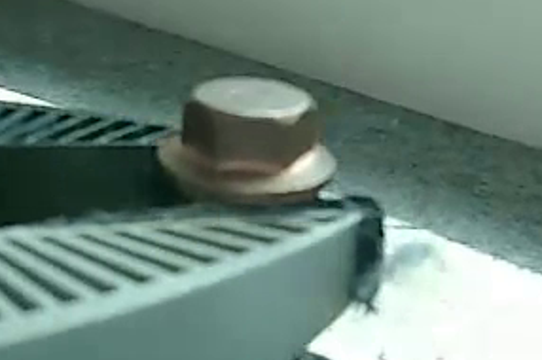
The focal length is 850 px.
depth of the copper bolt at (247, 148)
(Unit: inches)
About 4.0 in.
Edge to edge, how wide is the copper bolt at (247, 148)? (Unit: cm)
2.0 cm wide.
